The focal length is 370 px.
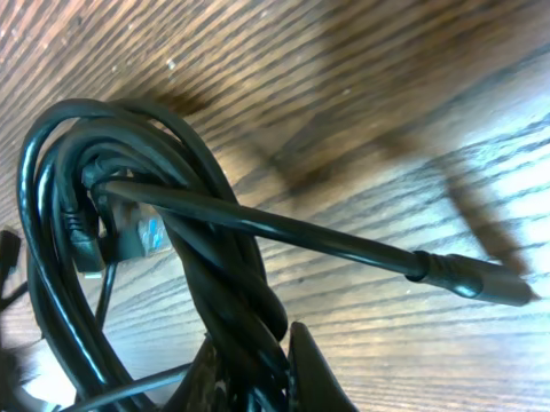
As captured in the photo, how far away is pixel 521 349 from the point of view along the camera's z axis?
4.55 inches

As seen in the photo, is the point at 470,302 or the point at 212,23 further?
the point at 470,302

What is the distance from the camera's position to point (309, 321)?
0.15 m

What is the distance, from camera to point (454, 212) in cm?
9.6

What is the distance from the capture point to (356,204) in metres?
0.11

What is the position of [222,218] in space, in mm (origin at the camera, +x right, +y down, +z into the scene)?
(-10, 2, 74)

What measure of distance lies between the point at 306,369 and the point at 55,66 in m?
0.12

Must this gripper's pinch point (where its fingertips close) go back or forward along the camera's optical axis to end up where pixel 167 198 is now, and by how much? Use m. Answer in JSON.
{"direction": "back", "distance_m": 0.018}

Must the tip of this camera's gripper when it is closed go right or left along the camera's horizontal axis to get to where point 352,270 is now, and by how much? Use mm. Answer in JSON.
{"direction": "right", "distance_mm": 26}

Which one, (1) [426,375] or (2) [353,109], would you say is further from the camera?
(1) [426,375]

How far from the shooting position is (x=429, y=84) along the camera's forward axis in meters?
0.08

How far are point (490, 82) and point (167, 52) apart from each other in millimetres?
79

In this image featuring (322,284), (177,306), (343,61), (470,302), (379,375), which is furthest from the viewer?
(177,306)

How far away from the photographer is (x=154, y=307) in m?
0.21

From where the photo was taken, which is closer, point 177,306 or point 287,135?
point 287,135

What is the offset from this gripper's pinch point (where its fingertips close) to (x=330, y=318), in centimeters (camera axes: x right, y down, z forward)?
(2.2, 1.0, 5.1)

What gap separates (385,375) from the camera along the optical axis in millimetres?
156

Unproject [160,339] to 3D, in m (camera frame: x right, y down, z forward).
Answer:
(-0.072, 0.084, 0.234)

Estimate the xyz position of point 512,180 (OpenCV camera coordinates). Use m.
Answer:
(0.055, -0.006, 0.085)

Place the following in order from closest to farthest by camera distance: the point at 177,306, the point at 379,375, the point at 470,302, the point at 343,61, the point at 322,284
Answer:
the point at 343,61 → the point at 470,302 → the point at 322,284 → the point at 379,375 → the point at 177,306

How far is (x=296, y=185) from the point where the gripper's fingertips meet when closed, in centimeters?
4.4

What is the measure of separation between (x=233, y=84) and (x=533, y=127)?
7.0 cm

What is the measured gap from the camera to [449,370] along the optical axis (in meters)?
0.14

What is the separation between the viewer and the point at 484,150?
0.272 feet

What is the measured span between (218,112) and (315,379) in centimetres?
7.4

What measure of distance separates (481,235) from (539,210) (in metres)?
0.01

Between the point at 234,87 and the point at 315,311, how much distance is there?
9.2 cm
